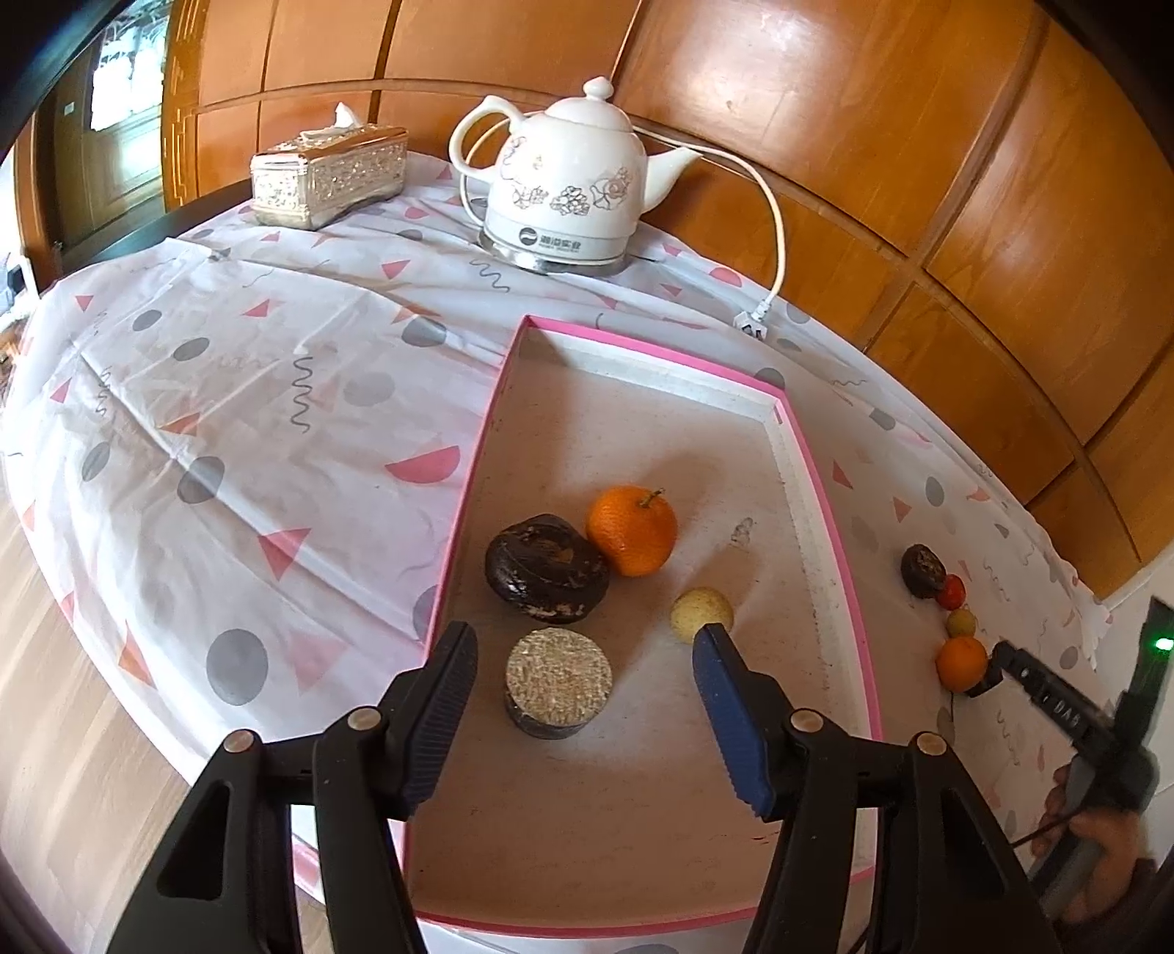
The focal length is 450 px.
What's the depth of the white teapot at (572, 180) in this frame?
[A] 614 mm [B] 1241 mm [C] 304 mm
[C] 304 mm
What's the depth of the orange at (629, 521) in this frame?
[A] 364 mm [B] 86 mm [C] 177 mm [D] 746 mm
[C] 177 mm
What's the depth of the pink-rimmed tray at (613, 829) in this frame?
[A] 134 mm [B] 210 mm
[A] 134 mm
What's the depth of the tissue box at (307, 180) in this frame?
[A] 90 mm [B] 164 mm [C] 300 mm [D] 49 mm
[C] 300 mm
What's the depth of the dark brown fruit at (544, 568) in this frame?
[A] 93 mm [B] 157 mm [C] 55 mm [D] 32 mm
[B] 157 mm
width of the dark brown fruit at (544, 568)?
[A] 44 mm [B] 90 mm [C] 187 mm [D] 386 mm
[A] 44 mm
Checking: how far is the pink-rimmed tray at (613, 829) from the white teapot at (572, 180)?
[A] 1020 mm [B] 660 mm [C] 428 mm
[C] 428 mm
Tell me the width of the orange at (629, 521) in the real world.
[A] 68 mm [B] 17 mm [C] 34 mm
[C] 34 mm
